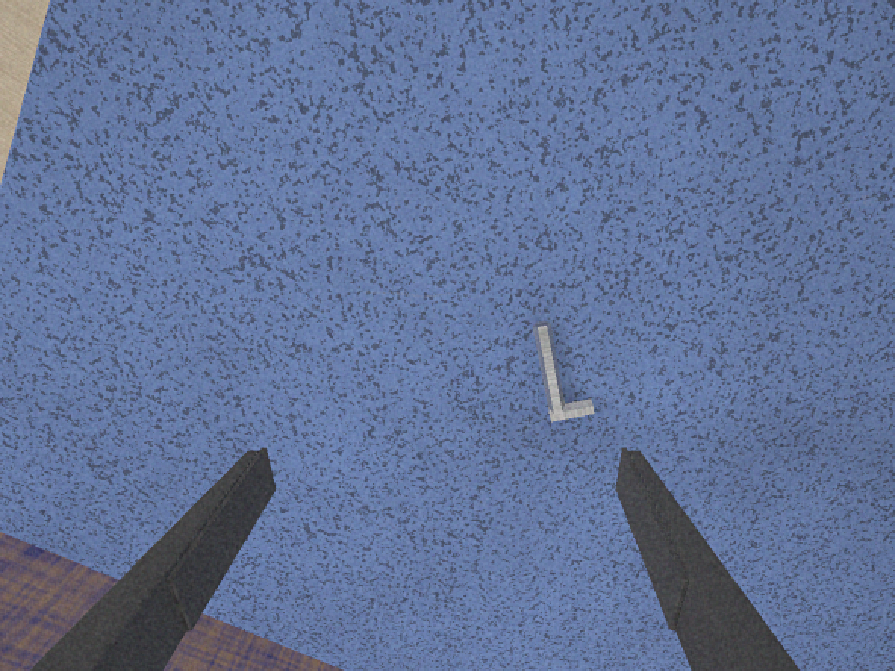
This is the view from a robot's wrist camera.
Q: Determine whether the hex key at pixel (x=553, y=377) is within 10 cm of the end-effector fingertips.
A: Yes.
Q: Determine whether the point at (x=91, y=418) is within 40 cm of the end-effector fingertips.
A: Yes.
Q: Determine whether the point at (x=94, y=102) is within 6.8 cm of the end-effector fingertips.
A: No.
